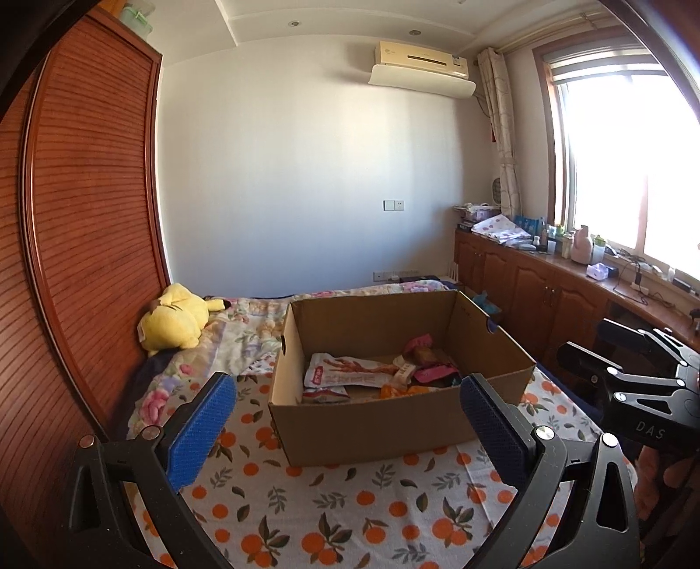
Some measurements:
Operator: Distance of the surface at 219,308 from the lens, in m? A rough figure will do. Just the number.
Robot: 1.2
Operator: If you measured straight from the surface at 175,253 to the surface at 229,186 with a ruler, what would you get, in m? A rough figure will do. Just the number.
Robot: 0.7
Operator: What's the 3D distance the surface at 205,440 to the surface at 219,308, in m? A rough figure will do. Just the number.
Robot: 1.2
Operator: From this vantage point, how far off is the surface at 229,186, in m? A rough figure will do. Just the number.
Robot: 1.7
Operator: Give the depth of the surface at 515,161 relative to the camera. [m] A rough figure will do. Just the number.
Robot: 1.6
